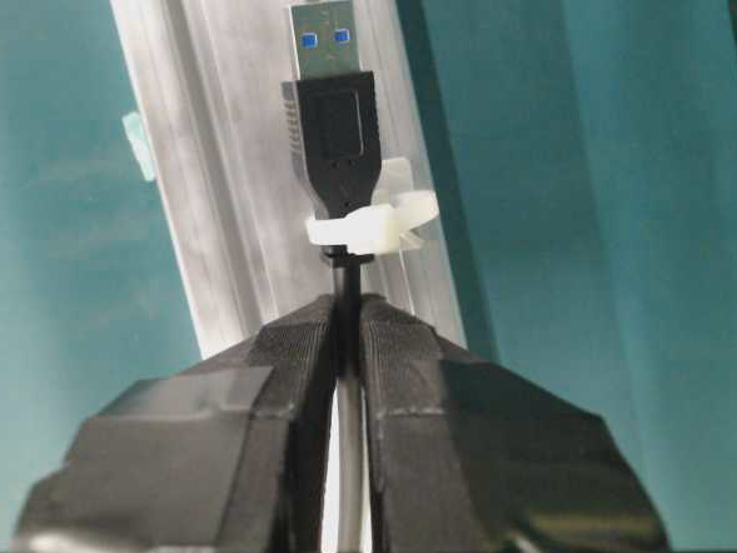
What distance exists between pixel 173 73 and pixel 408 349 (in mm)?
92

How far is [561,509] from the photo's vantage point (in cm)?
7.7

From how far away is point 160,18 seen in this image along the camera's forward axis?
0.17 m

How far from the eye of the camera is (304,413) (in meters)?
0.10

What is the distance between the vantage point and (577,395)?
0.705ft

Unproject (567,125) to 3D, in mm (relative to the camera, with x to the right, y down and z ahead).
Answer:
(50, -38, 206)

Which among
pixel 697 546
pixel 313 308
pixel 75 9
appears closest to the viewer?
pixel 313 308

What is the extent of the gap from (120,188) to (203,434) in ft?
0.43

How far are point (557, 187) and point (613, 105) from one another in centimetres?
2.5

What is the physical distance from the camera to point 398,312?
0.14 m

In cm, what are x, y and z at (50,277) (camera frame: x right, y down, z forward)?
(-8.0, 0.0, 20.4)

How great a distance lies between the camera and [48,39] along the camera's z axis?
19.7 cm

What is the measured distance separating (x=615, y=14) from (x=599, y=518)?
6.23 inches

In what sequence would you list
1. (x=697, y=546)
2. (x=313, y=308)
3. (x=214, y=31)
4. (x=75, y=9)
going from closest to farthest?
(x=313, y=308) → (x=214, y=31) → (x=75, y=9) → (x=697, y=546)

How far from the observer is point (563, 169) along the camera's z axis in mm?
207

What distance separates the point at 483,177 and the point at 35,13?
4.57 inches

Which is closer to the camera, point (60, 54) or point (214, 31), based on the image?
point (214, 31)

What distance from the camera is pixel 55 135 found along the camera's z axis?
20.0 cm

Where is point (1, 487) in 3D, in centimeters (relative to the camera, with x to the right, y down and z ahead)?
(-9.6, 5.5, 21.0)

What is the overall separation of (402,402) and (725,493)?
0.16 metres

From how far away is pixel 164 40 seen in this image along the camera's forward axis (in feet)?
0.57

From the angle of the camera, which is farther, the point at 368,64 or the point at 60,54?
the point at 60,54

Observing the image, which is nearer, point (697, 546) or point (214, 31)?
point (214, 31)
